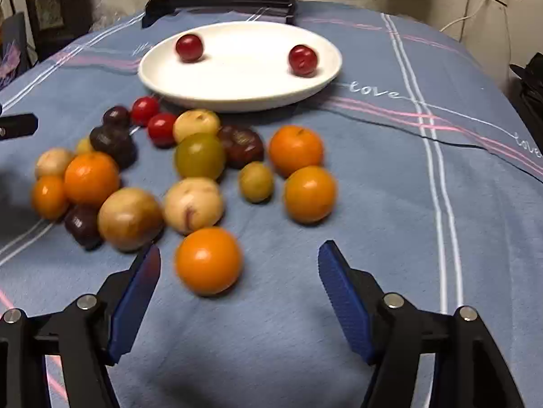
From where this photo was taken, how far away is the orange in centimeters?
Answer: 14cm
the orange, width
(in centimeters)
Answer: 4cm
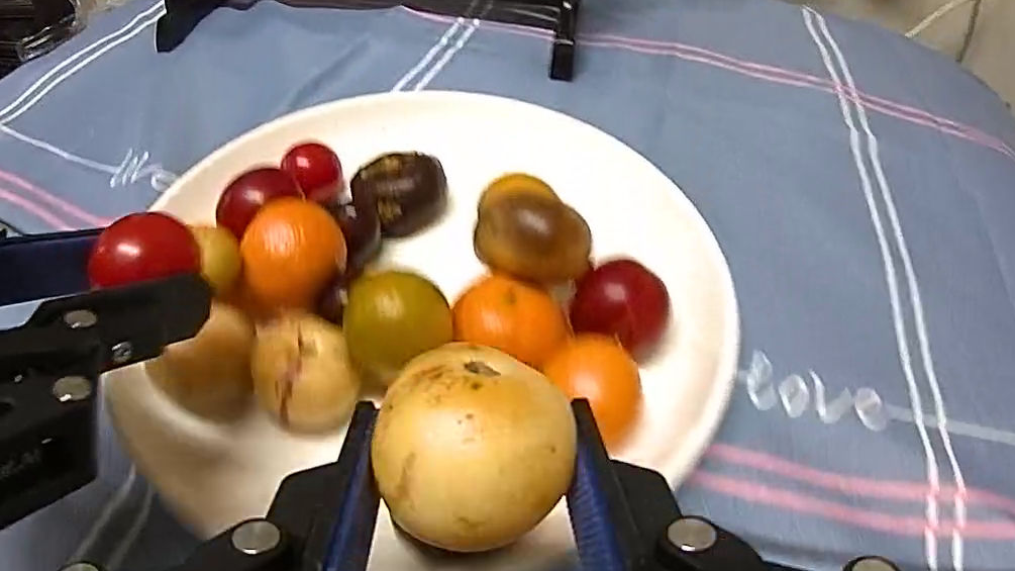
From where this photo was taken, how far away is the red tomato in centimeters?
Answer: 15cm
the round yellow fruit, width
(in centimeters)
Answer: 3cm
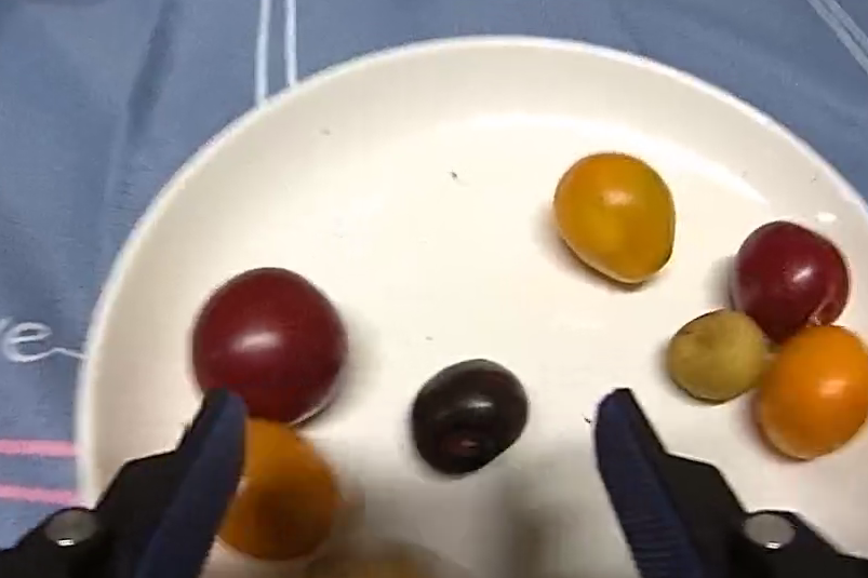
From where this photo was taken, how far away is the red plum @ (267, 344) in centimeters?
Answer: 16cm
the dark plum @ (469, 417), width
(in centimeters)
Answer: 3cm
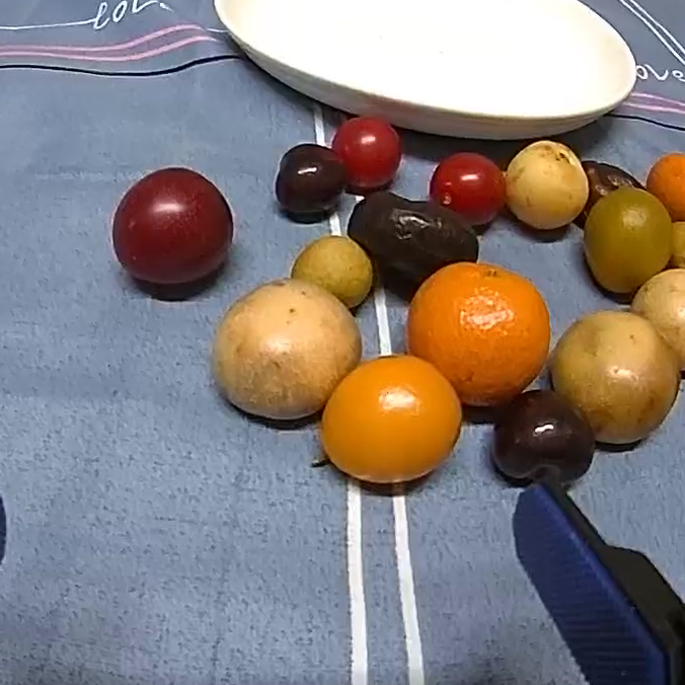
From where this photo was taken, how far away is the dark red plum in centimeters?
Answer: 20cm
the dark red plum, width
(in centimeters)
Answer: 4cm
